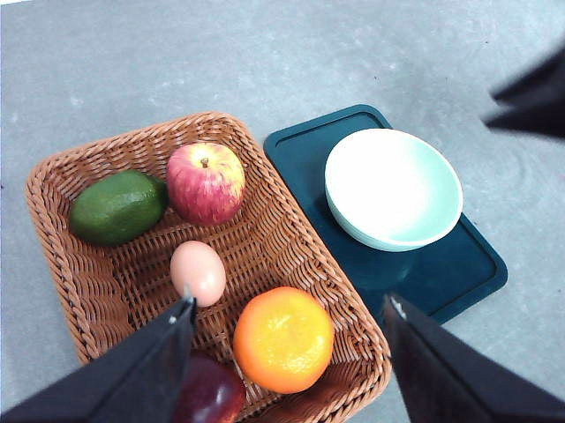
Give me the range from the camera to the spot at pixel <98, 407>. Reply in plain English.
Looks like 0.072 meters.
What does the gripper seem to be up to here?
Picking up food items from a basket
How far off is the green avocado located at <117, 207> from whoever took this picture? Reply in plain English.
The depth is 0.336 meters.
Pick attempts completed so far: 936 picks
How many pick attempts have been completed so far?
So far, 936 picks have been completed.
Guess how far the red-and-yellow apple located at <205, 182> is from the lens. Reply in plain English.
0.339 meters, roughly.
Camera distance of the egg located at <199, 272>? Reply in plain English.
0.327 meters, roughly.
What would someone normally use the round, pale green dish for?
Holding or serving food
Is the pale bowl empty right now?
Yes, the pale bowl is empty.
